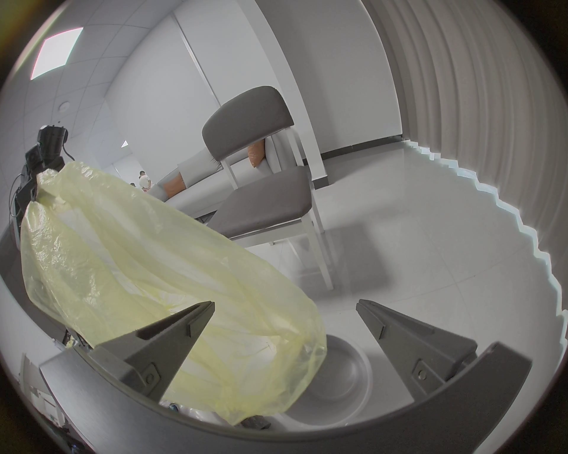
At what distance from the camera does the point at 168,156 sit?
1.975 m

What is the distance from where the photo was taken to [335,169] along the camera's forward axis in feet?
4.892

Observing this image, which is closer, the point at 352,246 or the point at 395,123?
the point at 352,246

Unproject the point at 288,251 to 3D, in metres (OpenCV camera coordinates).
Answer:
(0.029, 0.144, 0.898)

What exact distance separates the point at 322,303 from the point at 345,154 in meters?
1.772

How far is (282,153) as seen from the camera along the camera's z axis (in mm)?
1130

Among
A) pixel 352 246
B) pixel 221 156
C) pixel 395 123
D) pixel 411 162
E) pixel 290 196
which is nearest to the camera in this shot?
pixel 290 196

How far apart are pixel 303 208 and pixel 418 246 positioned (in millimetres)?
626

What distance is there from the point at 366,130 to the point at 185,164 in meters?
2.363

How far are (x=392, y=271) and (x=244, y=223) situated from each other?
0.618 metres

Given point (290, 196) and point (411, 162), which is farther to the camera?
point (411, 162)

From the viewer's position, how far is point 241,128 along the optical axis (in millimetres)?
552

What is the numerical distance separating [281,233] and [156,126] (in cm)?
279.6

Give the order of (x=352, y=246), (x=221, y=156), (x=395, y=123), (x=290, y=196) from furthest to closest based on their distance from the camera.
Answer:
(x=395, y=123) → (x=352, y=246) → (x=221, y=156) → (x=290, y=196)

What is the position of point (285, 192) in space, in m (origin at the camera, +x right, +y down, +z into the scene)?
(0.007, -0.106, 0.458)

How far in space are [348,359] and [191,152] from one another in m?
2.692

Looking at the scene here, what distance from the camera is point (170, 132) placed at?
1.742 metres

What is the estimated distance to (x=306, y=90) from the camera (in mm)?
1330

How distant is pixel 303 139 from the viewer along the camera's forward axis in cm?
109.9

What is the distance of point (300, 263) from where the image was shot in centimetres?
80.1

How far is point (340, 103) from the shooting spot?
53.61 inches

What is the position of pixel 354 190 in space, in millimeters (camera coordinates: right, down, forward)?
(544, -284, 1094)

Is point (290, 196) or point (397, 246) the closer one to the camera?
point (290, 196)
